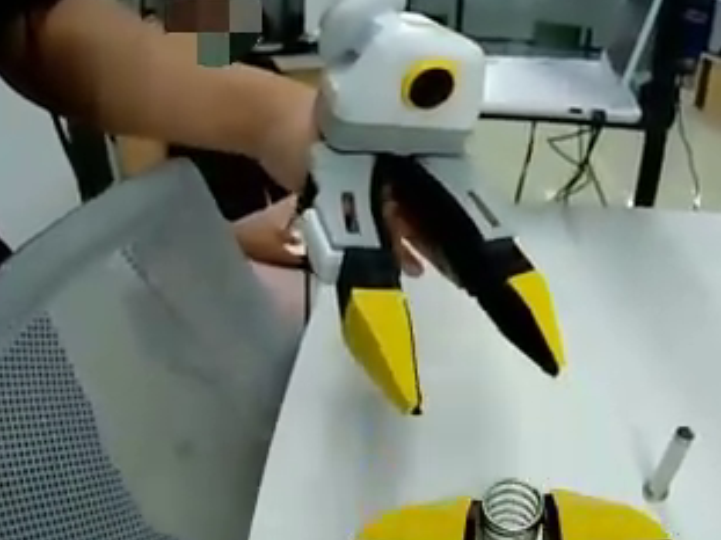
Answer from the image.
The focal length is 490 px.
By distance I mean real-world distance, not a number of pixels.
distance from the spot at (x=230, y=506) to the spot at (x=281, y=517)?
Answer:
That's roughly 4.0 cm.
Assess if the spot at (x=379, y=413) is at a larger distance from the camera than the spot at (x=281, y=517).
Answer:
Yep.
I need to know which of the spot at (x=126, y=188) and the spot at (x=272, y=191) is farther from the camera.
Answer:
It's the spot at (x=272, y=191).
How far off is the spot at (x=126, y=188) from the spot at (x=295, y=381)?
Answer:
About 17.9 cm.
